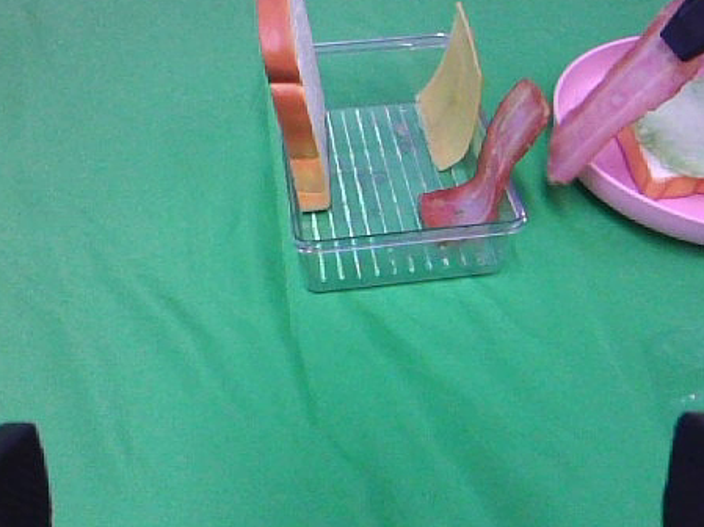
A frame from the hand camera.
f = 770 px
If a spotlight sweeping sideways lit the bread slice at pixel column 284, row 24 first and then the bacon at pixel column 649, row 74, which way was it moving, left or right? right
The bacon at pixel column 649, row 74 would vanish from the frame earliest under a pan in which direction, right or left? left
